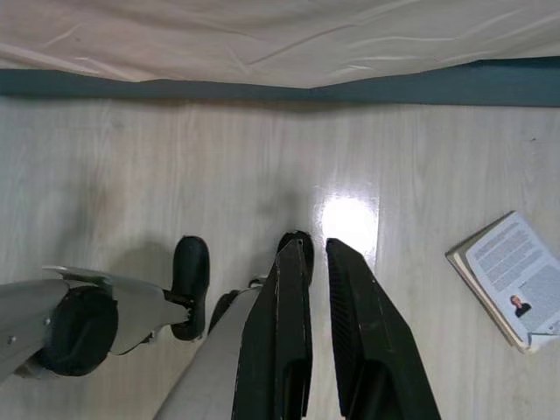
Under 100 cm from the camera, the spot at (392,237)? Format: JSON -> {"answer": true}
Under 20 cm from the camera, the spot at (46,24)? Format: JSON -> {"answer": false}
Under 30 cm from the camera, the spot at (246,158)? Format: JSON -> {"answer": false}
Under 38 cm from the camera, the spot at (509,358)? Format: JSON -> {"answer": false}
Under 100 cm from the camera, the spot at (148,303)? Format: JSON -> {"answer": true}
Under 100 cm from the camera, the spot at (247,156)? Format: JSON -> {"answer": true}
